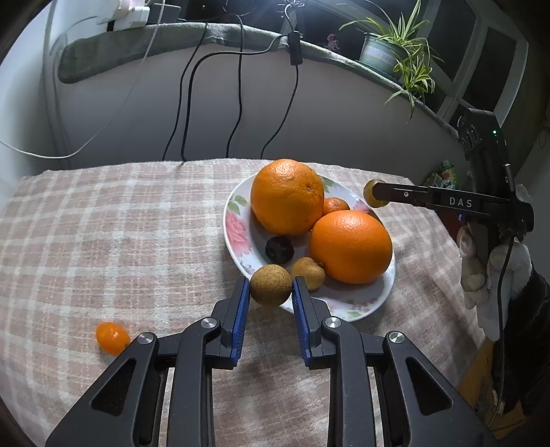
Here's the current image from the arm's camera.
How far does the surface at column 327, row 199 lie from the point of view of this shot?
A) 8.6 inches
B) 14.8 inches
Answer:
A)
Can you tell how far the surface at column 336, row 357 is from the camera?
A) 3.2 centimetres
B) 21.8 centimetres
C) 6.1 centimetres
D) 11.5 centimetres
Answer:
C)
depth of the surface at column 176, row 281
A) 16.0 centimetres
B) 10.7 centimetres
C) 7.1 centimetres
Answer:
A)
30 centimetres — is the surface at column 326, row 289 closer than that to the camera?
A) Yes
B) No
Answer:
A)
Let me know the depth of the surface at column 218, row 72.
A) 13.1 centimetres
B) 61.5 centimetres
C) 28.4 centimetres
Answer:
C)
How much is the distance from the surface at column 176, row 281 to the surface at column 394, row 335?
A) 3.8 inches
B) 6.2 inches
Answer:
B)
